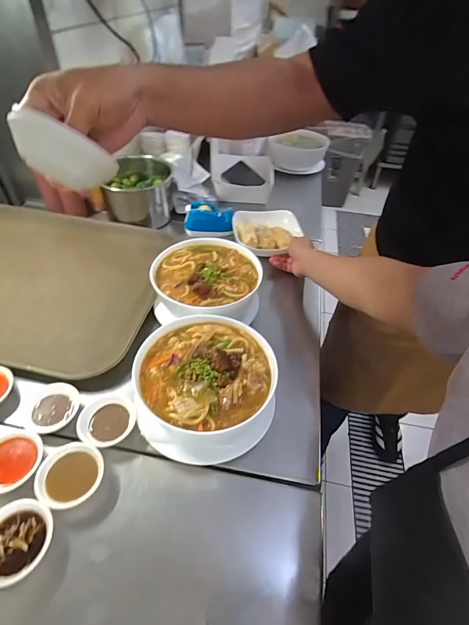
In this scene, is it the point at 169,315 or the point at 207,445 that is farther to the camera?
the point at 169,315

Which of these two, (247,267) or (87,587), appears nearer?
(87,587)

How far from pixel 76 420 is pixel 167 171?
0.67m

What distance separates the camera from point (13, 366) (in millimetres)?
506

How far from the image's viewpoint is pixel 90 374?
1.671 ft

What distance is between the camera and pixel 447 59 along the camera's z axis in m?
0.51

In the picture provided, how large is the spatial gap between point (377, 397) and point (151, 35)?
1.22m

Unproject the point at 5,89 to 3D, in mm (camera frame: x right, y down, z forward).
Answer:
(-521, -507, 779)

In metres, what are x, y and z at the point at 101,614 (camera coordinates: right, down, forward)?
(-0.132, 0.299, 0.339)

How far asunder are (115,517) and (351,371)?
2.071ft

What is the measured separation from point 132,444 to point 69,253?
1.537 feet

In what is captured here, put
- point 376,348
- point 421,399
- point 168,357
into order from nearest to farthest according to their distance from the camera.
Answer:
1. point 168,357
2. point 376,348
3. point 421,399

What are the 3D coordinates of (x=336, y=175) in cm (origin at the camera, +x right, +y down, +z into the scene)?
(75.8, -102.3, 255.3)

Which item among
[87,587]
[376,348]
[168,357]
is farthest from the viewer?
[376,348]

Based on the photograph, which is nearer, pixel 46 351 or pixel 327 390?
pixel 46 351

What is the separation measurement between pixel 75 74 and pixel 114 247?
471 millimetres

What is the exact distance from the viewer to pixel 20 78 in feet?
2.44

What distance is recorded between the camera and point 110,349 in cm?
56.5

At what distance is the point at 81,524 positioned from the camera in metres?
0.38

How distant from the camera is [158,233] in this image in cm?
77.3

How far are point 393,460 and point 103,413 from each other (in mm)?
1225

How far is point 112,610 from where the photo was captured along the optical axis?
0.34 meters

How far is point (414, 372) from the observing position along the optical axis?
0.82 m
